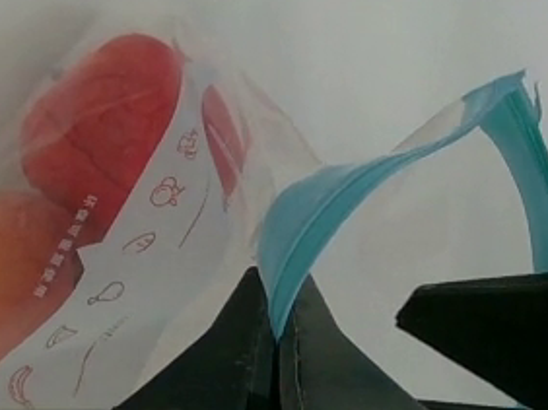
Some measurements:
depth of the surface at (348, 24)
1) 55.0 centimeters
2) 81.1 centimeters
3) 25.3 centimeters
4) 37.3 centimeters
4
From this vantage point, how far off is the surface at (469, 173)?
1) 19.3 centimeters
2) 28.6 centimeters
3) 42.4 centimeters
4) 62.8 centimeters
3
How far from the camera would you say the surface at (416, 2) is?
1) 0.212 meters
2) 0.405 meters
2
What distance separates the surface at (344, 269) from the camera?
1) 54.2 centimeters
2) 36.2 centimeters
2
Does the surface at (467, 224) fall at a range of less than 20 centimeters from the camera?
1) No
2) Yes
1
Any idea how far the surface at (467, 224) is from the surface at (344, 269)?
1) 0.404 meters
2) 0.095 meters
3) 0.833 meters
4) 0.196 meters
2
